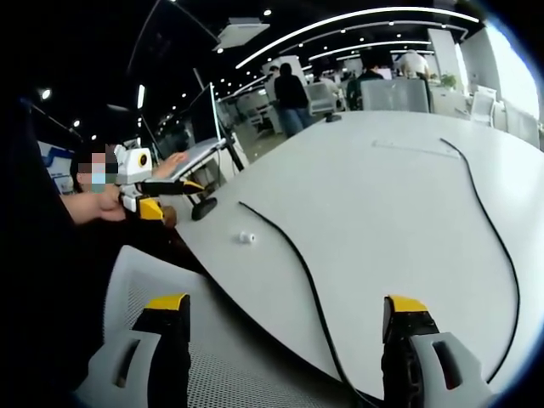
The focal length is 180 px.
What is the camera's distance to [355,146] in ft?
1.773

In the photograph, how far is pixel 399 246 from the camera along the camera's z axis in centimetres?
22.5

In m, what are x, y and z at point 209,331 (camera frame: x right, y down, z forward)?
(-0.105, 0.178, 0.207)

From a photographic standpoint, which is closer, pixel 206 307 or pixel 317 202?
pixel 206 307

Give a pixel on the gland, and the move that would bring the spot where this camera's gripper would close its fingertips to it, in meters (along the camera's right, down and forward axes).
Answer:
(247, 237), offset (-0.070, -0.009, 0.231)

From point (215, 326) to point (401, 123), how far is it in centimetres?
94.1

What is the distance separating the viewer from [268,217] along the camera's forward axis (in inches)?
15.77

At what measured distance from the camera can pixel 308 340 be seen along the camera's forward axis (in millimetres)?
174

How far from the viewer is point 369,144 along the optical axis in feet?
1.724

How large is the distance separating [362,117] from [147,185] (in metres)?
1.001

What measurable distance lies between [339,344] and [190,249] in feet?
1.281

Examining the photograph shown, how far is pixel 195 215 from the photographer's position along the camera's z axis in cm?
50.7

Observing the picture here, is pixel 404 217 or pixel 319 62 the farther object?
pixel 319 62

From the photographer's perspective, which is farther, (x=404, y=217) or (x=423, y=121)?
(x=423, y=121)

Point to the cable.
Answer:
(299, 256)

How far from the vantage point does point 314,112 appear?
2.709 m

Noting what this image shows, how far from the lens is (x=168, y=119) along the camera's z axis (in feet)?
12.769

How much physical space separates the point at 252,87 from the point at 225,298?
5.985 m

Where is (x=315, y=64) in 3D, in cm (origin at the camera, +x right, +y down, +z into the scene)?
(70.6, -296.7, 267.0)
